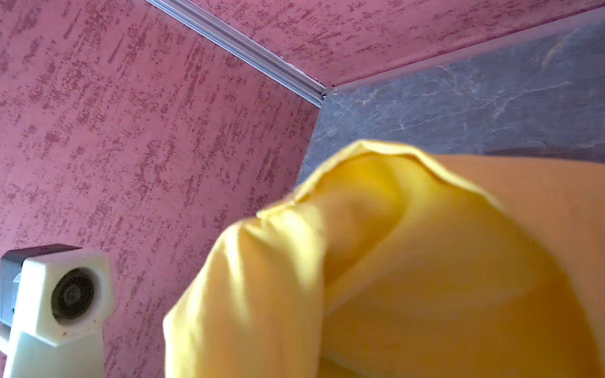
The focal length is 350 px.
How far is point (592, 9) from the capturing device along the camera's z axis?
44.2 cm

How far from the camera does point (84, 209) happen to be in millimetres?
593

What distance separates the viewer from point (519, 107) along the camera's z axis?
0.45 m

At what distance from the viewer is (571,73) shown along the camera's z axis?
41.5 centimetres

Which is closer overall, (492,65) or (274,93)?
(492,65)

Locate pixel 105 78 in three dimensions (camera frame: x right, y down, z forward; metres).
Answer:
(-0.381, -0.198, 0.591)

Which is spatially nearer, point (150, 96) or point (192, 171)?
point (150, 96)

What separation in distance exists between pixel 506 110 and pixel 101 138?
0.63m

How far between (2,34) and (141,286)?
0.51 meters

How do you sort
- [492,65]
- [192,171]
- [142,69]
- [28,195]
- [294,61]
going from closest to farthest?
[492,65] < [28,195] < [142,69] < [192,171] < [294,61]

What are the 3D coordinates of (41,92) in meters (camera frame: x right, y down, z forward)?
(-0.473, -0.161, 0.534)

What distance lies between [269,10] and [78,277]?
0.57 metres

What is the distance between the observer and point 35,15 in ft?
1.69

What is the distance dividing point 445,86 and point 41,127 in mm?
674

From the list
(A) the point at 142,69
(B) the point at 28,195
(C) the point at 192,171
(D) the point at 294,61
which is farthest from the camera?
(D) the point at 294,61

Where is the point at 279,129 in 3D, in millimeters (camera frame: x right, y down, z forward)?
(-57, -131, 807)

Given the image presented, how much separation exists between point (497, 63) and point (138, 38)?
0.60 m

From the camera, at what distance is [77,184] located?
0.58m

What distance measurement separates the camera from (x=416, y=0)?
48.6 cm

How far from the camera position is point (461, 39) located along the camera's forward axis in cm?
54.6

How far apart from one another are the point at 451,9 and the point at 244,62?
416 mm

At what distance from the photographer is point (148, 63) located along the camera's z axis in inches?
24.92
